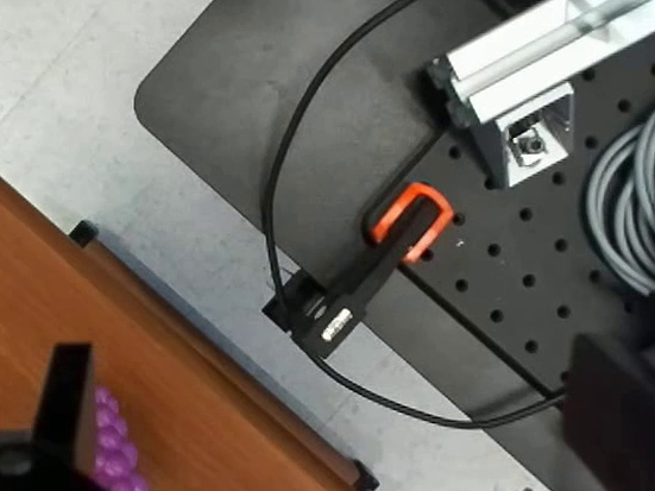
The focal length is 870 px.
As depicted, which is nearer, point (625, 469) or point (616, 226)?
point (625, 469)

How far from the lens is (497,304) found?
1.627 feet

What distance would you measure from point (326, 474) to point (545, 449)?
132mm

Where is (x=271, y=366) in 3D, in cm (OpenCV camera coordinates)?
(-8.2, 17.6, 126.2)

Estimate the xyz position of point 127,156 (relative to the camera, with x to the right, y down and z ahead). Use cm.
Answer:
(-28.6, -12.9, 122.8)

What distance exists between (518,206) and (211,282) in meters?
0.804

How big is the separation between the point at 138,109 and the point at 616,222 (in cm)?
26.4

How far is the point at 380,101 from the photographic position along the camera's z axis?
0.493m

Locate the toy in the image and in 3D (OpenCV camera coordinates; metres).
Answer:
(115, 452), at (-0.103, 0.102, 0.416)

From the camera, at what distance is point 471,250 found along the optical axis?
1.615ft

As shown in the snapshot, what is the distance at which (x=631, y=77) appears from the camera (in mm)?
499

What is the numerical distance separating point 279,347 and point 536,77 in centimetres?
85.8

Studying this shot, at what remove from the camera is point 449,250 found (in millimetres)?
491

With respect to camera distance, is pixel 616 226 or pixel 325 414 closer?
pixel 616 226

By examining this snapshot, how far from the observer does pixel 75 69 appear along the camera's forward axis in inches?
47.79

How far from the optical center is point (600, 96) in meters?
0.497

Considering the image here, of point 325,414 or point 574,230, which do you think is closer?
point 574,230

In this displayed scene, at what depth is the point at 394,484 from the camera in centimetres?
128.5
